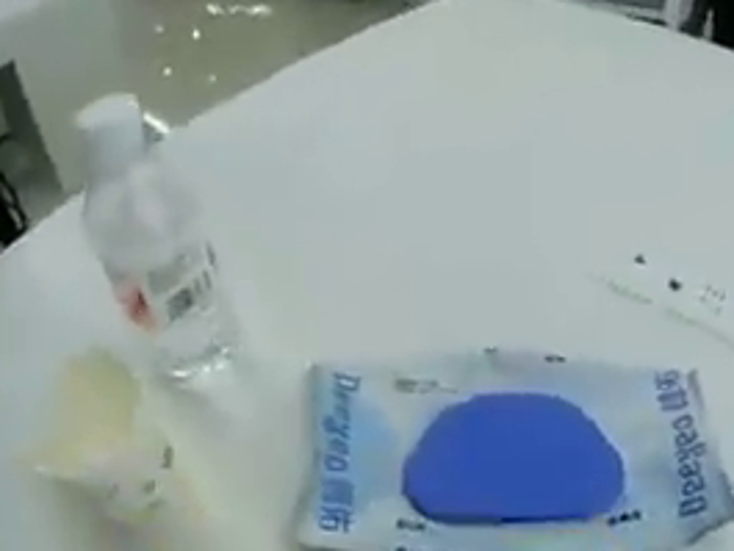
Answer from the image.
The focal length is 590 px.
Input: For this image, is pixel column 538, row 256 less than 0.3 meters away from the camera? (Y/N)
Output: N
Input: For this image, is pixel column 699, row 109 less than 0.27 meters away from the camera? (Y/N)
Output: N
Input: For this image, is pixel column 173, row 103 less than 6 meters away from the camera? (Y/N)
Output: Y
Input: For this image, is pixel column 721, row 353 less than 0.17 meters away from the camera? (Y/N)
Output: N
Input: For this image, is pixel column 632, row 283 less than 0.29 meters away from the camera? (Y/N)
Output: N
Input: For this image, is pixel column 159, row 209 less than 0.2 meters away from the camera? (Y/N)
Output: N
